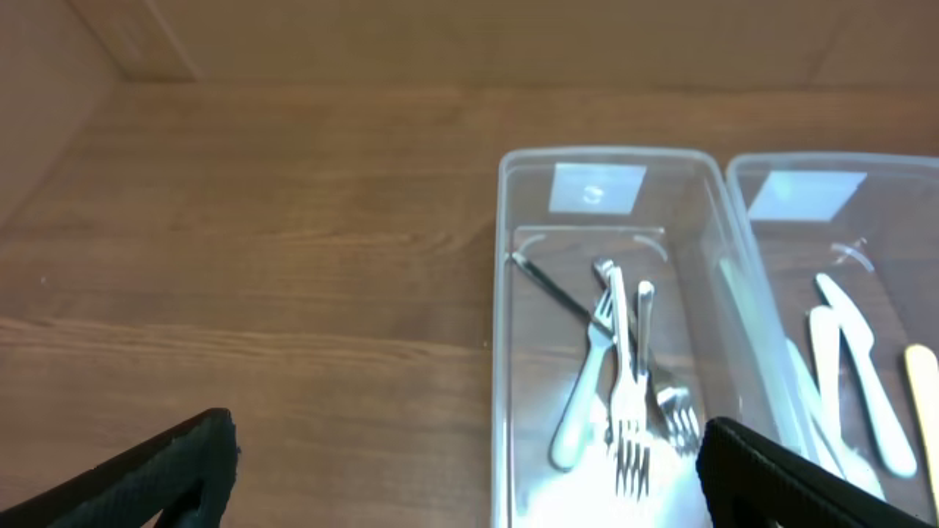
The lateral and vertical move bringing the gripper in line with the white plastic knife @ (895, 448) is 32.0 centimetres to the right and 20.7 centimetres down.
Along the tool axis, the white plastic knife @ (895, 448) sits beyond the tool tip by 18.9 centimetres.
